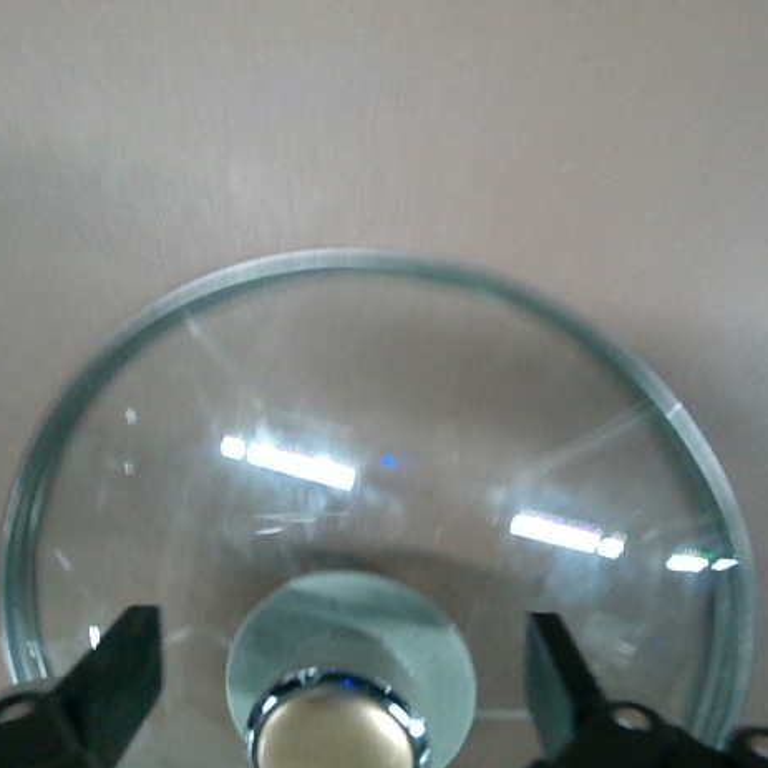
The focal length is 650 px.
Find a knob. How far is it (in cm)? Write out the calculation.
Pixel: (339, 738)
Edge pixels: (247, 733), (425, 733)
Size in the image = 425 - 247 = 178 px
True size ≈ 4.3 cm
Depth = focal length × true size / size in the image = 650 × 4.3 / 178 = 15.7 cm
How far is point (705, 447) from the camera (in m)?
0.195
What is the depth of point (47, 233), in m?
0.199
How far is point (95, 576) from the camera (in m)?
0.218
